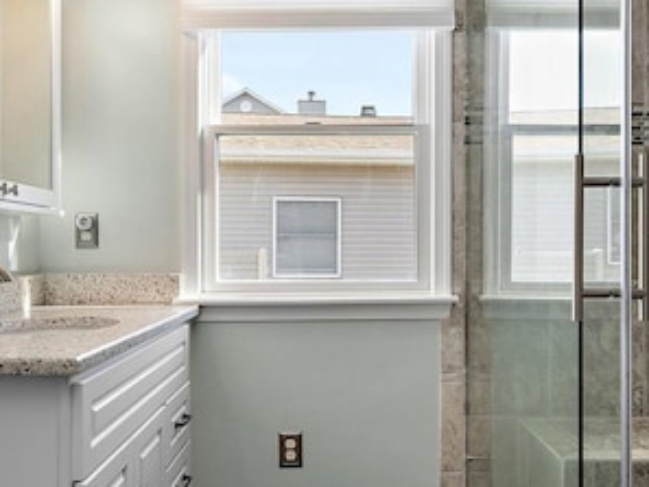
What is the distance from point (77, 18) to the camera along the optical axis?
2.69 metres

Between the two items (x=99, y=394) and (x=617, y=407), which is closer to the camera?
(x=617, y=407)

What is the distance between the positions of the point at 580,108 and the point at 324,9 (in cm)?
135

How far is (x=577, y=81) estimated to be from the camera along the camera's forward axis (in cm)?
150

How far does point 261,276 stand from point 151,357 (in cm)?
80

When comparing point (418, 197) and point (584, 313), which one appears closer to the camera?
point (584, 313)

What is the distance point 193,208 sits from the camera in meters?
2.67

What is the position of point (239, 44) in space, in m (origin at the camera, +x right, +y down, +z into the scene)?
(-0.30, -0.70, 2.71)

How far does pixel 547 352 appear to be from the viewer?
171cm

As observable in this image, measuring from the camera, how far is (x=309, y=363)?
2.63 meters

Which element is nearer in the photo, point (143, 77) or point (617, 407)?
point (617, 407)

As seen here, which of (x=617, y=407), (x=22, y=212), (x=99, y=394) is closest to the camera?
(x=617, y=407)

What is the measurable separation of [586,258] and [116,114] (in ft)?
5.96

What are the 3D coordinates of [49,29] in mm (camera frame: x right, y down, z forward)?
(-888, -691, 2502)

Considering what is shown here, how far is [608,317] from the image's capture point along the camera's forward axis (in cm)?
136

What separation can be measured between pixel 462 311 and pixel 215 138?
1063 millimetres

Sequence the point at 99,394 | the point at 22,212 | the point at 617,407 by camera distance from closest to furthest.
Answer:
the point at 617,407
the point at 99,394
the point at 22,212

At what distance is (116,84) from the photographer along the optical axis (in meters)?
2.69

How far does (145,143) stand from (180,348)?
779 millimetres

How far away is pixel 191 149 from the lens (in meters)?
2.68

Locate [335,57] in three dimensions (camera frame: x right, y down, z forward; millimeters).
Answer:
(41, -655, 2702)

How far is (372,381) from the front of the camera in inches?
103

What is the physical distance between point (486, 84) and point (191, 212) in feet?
3.57
